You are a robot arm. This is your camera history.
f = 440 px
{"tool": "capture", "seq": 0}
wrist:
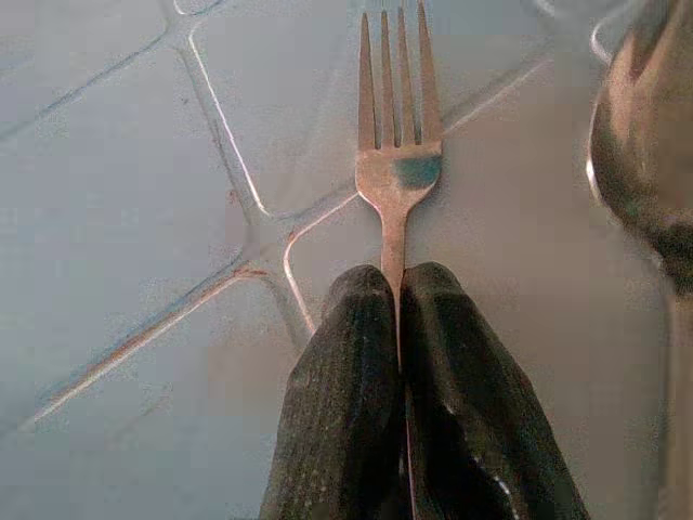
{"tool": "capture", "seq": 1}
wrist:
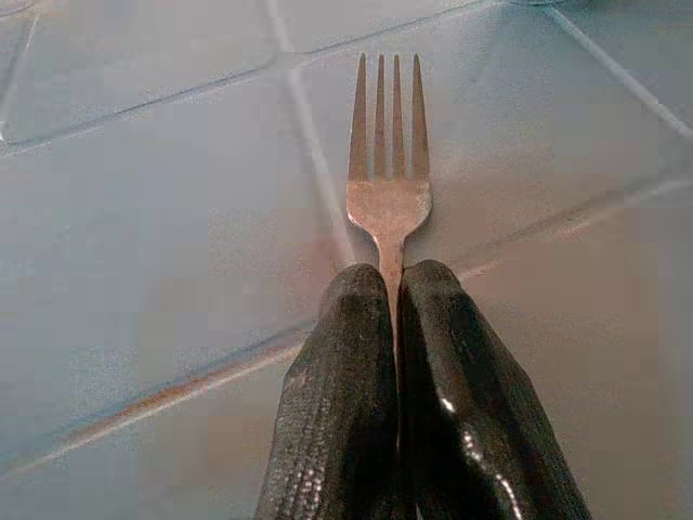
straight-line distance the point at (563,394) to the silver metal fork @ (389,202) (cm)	6.4
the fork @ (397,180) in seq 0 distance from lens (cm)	11.8
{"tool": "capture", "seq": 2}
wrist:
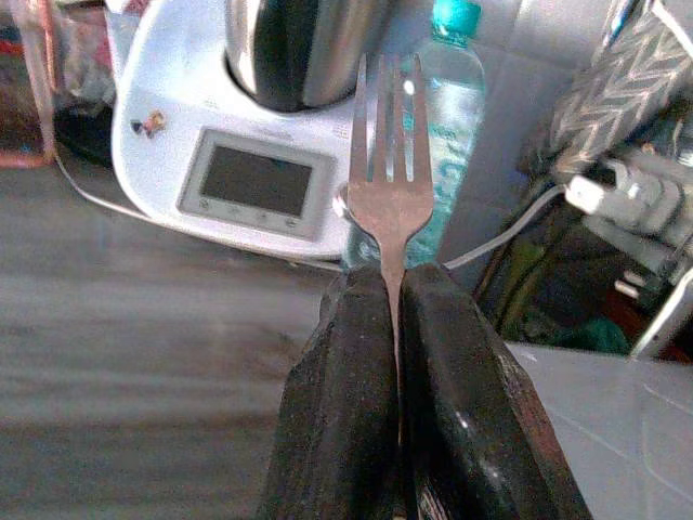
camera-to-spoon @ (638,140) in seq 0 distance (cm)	10.1
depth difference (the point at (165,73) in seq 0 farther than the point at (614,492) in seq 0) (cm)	7.6
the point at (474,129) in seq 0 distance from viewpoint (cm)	11.9
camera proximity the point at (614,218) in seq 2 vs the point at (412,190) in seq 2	point at (412,190) in seq 2
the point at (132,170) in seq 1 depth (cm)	13.9
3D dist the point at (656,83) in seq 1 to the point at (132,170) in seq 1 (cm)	17.5
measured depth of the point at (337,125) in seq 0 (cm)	12.9
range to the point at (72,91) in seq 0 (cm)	16.3
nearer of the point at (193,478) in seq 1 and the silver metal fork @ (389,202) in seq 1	point at (193,478) in seq 1
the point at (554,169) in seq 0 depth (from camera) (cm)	11.1
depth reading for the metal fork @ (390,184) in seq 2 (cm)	12.2
